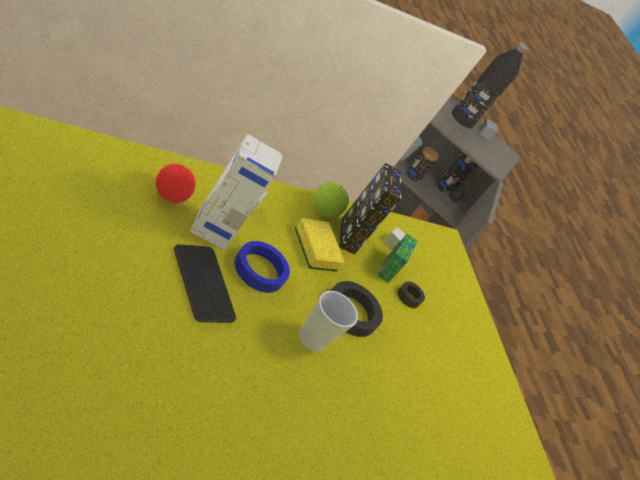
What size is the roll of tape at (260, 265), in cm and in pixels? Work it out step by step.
True size ≈ 10.0 cm
Endpoints: (240, 249), (283, 284)
Size in pixels = √((283 − 240)² + (284 − 249)²) = 55 px
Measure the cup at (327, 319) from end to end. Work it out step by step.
True size ≈ 11.1 cm
Endpoints: (303, 344), (348, 299)
Size in pixels = √((348 − 303)² + (344 − 299)²) = 64 px
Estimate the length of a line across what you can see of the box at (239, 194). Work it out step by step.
True size ≈ 7.3 cm
Endpoints: (218, 181), (254, 204)
Size in pixels = √((254 − 218)² + (204 − 181)²) = 43 px
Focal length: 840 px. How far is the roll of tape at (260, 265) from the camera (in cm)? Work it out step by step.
Depth = focal length × true size ÷ size in pixels = 840 × 10.0 ÷ 55 = 152.7 cm
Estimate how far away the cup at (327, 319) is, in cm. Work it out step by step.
Depth = focal length × true size ÷ size in pixels = 840 × 11.1 ÷ 64 = 145.7 cm
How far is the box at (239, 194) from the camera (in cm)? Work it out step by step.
Depth = focal length × true size ÷ size in pixels = 840 × 7.3 ÷ 43 = 142.6 cm
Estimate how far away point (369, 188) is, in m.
1.681
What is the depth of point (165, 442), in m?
1.194
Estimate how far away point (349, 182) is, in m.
2.297
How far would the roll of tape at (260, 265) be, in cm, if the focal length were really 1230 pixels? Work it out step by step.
Depth = focal length × true size ÷ size in pixels = 1230 × 10.0 ÷ 55 = 223.6 cm
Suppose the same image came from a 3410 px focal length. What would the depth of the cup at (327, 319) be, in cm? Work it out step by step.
Depth = focal length × true size ÷ size in pixels = 3410 × 11.1 ÷ 64 = 591.4 cm
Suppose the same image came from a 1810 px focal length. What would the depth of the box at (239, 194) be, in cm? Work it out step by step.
Depth = focal length × true size ÷ size in pixels = 1810 × 7.3 ÷ 43 = 307.3 cm
